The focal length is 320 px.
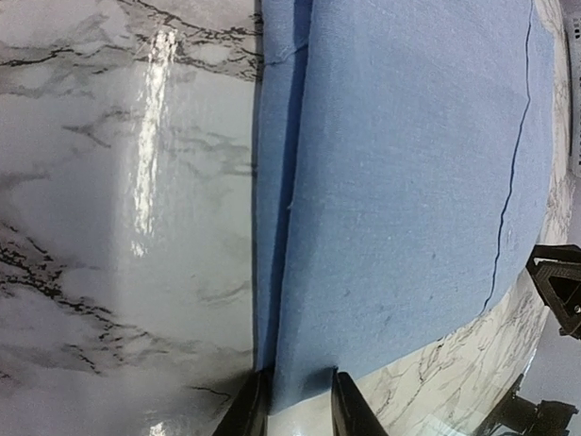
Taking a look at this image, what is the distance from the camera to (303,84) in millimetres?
77

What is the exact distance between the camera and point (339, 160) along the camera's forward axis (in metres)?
0.086

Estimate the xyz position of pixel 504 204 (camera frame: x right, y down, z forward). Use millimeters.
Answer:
(134, -9, 169)

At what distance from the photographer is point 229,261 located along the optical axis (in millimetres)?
81

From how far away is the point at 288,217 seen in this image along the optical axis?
8.5cm

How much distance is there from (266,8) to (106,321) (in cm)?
8.8

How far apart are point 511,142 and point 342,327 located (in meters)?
0.159

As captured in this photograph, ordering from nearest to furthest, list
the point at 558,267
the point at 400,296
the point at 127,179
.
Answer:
the point at 127,179 → the point at 400,296 → the point at 558,267

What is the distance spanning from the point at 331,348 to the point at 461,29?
0.471 feet

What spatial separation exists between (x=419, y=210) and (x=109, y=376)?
0.377ft

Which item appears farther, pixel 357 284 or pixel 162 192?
pixel 357 284

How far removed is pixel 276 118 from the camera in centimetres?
7.8

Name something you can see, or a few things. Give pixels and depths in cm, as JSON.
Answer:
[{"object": "blue shirt", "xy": [403, 177], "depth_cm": 10.4}]

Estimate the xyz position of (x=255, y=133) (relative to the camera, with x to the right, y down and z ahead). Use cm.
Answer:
(-0.9, -2.1, 7.9)

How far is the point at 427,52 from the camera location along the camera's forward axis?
9.9 centimetres

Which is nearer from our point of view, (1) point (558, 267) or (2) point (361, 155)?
(2) point (361, 155)

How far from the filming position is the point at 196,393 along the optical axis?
8.2 cm

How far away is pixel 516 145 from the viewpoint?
16.8 centimetres
